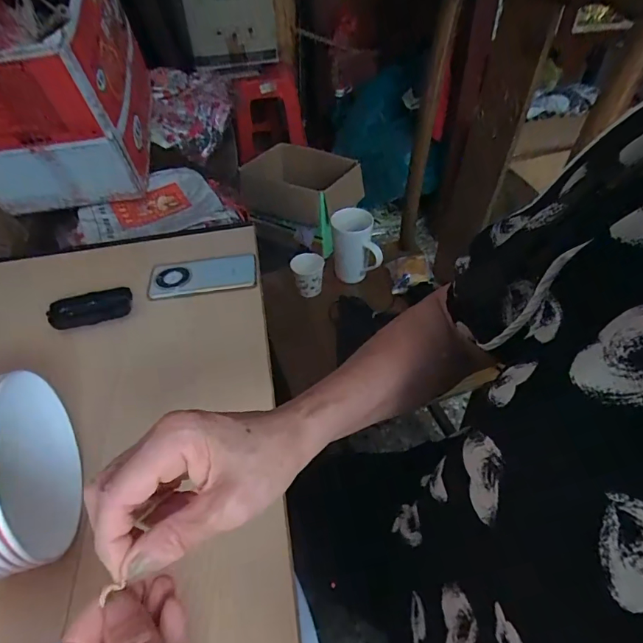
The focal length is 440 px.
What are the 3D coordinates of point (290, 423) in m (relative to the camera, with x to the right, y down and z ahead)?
(-0.020, 0.065, 0.276)

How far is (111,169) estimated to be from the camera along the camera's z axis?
3.441 ft

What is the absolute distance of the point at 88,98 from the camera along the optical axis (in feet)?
2.809

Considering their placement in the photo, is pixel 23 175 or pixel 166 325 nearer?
pixel 166 325

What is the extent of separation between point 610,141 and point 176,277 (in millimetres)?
578

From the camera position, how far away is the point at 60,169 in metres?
1.041

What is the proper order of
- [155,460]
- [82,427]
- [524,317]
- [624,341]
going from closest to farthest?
1. [624,341]
2. [155,460]
3. [524,317]
4. [82,427]

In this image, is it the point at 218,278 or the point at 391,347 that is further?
the point at 218,278

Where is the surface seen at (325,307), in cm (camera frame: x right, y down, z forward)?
(1.0, -3.0, 94.4)

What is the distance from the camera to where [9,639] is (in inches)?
15.89

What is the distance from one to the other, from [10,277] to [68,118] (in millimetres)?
418

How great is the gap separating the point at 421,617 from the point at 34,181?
3.921 feet

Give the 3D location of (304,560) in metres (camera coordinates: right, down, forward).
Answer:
(-0.020, 0.282, 0.513)

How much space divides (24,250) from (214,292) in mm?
793

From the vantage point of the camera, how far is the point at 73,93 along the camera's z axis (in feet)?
2.725

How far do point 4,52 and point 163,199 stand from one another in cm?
42.8

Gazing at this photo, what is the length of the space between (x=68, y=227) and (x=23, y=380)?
0.908 meters

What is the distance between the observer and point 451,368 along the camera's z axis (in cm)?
39.8

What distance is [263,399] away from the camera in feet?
2.049

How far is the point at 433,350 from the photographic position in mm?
383

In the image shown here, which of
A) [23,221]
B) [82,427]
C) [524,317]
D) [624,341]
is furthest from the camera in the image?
[23,221]

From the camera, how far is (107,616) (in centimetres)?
21.6

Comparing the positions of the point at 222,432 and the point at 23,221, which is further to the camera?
the point at 23,221
